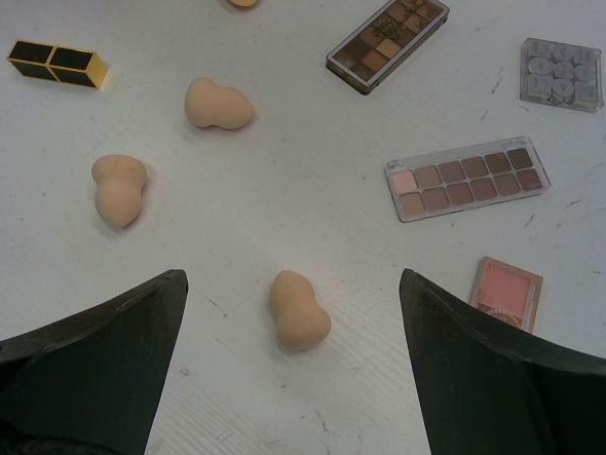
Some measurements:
[INFO] distance between the surface at (541,380) and the surface at (512,276): 28 centimeters
[INFO] distance the surface at (3,332) to the surface at (34,26): 29 centimeters
[INFO] distance camera to the surface at (3,332): 30 centimeters
[INFO] depth at the surface at (276,196): 33 centimeters
[INFO] estimated 3D distance, the surface at (416,239) to the surface at (276,196): 12 centimeters
[INFO] the surface at (541,380) z-depth: 6 centimeters
[INFO] estimated depth of the surface at (416,239): 32 centimeters
[INFO] the surface at (192,169) distance from lens: 34 centimeters
